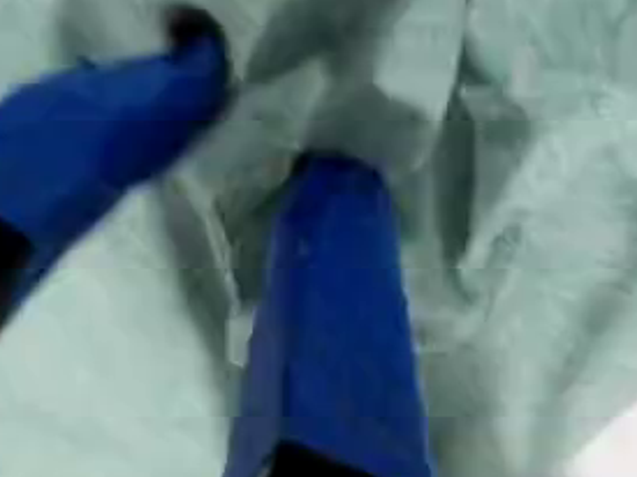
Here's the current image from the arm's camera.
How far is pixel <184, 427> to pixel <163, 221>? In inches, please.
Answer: 1.9 in
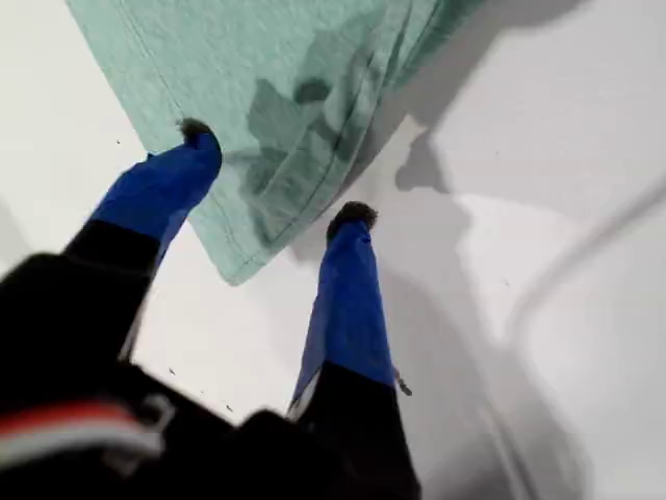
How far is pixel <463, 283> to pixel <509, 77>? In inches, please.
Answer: 2.5 in
